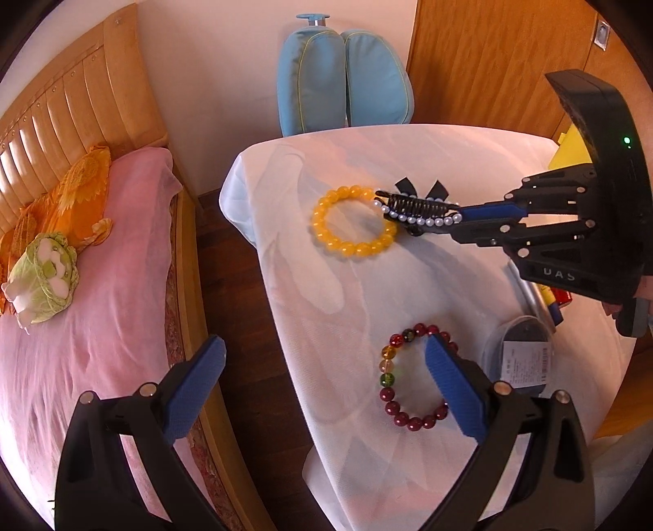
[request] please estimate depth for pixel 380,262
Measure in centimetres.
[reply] 19.5
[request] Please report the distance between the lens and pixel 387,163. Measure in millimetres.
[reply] 258
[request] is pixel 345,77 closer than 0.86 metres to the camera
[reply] yes
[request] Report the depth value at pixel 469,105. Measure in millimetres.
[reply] 654
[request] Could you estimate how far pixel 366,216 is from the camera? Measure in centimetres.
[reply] 21.7
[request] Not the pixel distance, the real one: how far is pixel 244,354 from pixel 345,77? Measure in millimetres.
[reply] 937
